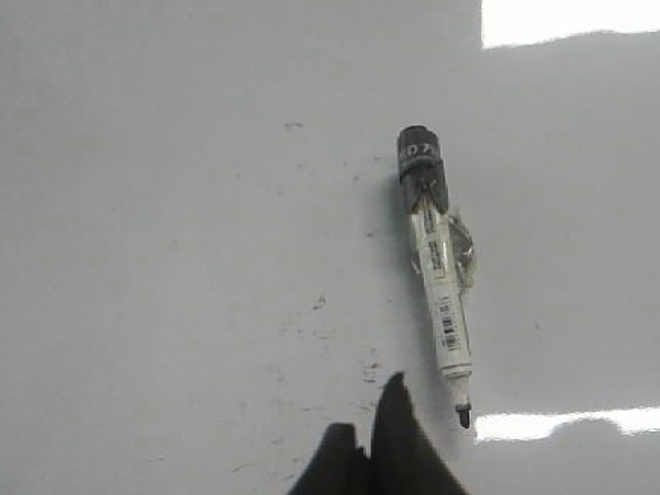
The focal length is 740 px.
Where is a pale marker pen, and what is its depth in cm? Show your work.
Location: (444, 267)
Edge pixels: (421, 126), (469, 411)
Apparent span = √((469 - 421)² + (411 - 126)²) = 289 px
True span ≈ 12.9 cm
Distance from the camera = focal length × true span / apparent span = 740 × 12.9 / 289 = 33.0 cm
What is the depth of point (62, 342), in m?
0.35
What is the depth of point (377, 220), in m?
0.36
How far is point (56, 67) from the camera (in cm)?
38.5
